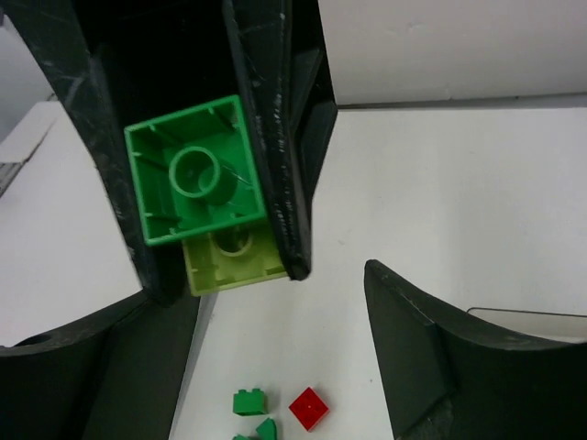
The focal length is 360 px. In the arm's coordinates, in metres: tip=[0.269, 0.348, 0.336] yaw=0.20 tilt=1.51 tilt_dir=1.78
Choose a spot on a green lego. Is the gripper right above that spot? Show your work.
Green lego: at (190, 156)
Where the gripper would land: (282, 269)
Error right in the image ≈ -0.013 m
Error up in the image ≈ -0.002 m
Image right, in the arm's axes = (cos(yaw), sin(yaw)) = (cos(0.20), sin(0.20)) = (0.980, 0.199)
Image up, in the arm's axes = (-sin(yaw), cos(yaw)) = (-0.199, 0.980)
Move = error right · image right + error up · image up = -0.013 · (0.980, 0.199) + (-0.002) · (-0.199, 0.980) = (-0.012, -0.005) m
Goal = tip + move = (0.269, 0.348) + (-0.012, -0.005) = (0.257, 0.343) m
Distance to move = √((-0.012)² + (-0.005)²) = 0.013 m
Lined up (within 0.02 m)? 0.013 < 0.02, so yes
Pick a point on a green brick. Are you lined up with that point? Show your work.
Green brick: at (239, 256)
Where the gripper would land: (282, 269)
Error right in the image ≈ -0.005 m
Error up in the image ≈ -0.016 m (measured in the arm's xy plane; from this camera angle, the point appears above the landing spot)
Image right, in the arm's axes = (cos(yaw), sin(yaw)) = (cos(0.20), sin(0.20)) = (0.980, 0.199)
Image up, in the arm's axes = (-sin(yaw), cos(yaw)) = (-0.199, 0.980)
Move = error right · image right + error up · image up = -0.005 · (0.980, 0.199) + (-0.016) · (-0.199, 0.980) = (-0.002, -0.017) m
Goal = tip + move = (0.269, 0.348) + (-0.002, -0.017) = (0.267, 0.331) m
Distance to move = √((-0.002)² + (-0.017)²) = 0.017 m
Lined up (within 0.02 m)? 0.017 < 0.02, so yes
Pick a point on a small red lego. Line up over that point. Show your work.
Small red lego: at (308, 408)
Where the gripper would land: (282, 269)
Error right in the image ≈ -0.022 m (measured in the arm's xy plane; from this camera angle, the point appears right of the landing spot)
Error up in the image ≈ -0.003 m
Image right, in the arm's axes = (cos(yaw), sin(yaw)) = (cos(0.20), sin(0.20)) = (0.980, 0.199)
Image up, in the arm's axes = (-sin(yaw), cos(yaw)) = (-0.199, 0.980)
Move = error right · image right + error up · image up = -0.022 · (0.980, 0.199) + (-0.003) · (-0.199, 0.980) = (-0.021, -0.007) m
Goal = tip + move = (0.269, 0.348) + (-0.021, -0.007) = (0.248, 0.341) m
Distance to move = √((-0.021)² + (-0.007)²) = 0.022 m
Lined up before moving (within 0.02 m)? 0.022 ≥ 0.02, so no
